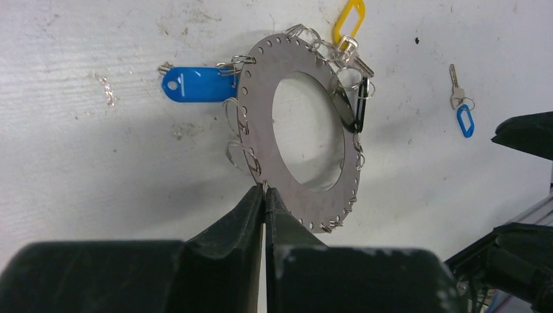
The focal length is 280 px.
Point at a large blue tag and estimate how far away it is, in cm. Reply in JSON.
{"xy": [195, 83], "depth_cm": 18.3}
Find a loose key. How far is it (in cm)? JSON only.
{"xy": [455, 85], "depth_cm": 33.2}
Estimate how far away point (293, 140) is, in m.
0.23
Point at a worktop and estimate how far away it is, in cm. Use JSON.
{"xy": [98, 163], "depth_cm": 16.6}
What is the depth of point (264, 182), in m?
0.16
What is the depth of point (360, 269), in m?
0.03
